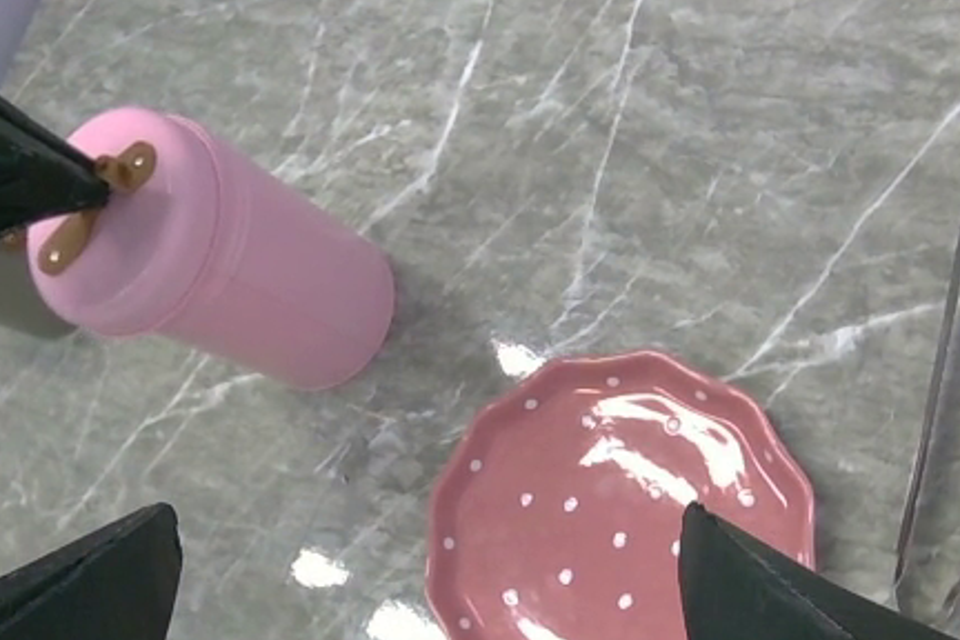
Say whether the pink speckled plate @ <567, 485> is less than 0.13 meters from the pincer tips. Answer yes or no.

No

